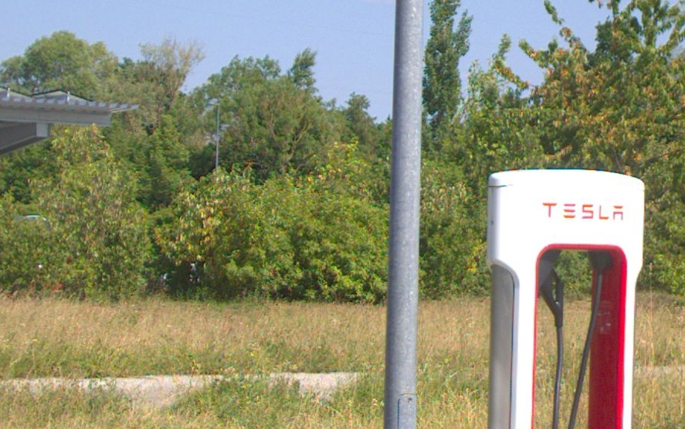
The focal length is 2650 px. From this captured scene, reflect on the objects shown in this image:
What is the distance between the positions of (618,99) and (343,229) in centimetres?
726

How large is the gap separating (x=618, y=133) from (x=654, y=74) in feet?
3.61

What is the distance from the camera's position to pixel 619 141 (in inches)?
1627

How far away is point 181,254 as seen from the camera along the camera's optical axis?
40.6 metres

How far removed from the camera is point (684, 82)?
4094 cm

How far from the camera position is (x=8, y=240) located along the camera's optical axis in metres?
34.3

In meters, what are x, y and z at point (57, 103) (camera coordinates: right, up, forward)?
(-6.20, 2.40, 57.71)

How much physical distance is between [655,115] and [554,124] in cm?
166

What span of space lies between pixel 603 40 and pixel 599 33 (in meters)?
0.13

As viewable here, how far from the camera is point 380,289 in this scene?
37.0 meters

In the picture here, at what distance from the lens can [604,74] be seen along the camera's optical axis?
43465 millimetres

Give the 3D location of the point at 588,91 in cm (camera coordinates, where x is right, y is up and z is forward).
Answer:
(398, 197, 4279)

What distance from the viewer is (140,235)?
35787mm

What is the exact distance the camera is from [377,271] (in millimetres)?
36877

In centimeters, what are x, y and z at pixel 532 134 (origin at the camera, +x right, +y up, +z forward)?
(300, 126, 4189)

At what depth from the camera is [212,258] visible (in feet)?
122
